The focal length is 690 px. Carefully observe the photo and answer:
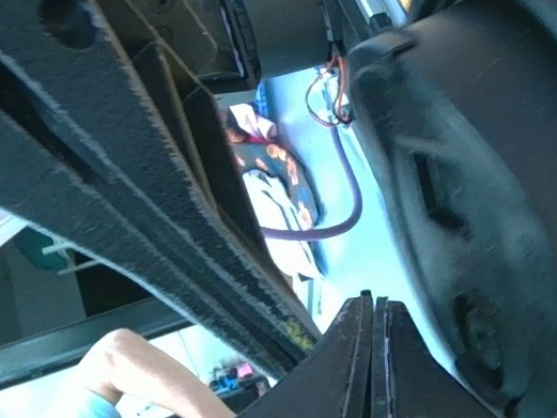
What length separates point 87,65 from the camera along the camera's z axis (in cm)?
11.9

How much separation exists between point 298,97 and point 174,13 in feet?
1.750

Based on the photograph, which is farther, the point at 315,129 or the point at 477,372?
the point at 315,129

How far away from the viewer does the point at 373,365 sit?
0.331ft

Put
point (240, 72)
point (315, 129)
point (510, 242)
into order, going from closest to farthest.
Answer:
point (510, 242) → point (240, 72) → point (315, 129)

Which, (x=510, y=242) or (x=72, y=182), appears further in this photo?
(x=72, y=182)

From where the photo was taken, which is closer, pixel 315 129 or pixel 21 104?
pixel 21 104

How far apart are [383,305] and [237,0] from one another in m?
0.367

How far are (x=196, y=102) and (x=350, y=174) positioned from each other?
0.410 metres

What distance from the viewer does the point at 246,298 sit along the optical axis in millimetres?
133

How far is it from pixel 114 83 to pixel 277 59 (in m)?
0.359

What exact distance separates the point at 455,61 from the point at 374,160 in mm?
49

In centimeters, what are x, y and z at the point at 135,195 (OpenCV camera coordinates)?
(-2.5, -0.2, 12.6)

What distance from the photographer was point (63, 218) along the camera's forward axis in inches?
4.89

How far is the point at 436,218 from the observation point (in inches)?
4.84

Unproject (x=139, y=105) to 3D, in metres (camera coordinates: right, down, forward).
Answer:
(-0.023, -0.018, 0.123)

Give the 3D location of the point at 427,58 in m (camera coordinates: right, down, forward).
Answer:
(0.022, -0.022, 0.099)

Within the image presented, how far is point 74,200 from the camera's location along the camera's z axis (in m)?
0.124

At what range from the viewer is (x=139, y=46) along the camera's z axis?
0.156m

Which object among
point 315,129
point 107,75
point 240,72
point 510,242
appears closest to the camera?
point 510,242

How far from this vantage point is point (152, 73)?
0.507 ft

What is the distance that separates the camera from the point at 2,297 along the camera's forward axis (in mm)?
5258

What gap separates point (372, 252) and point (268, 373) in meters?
0.473
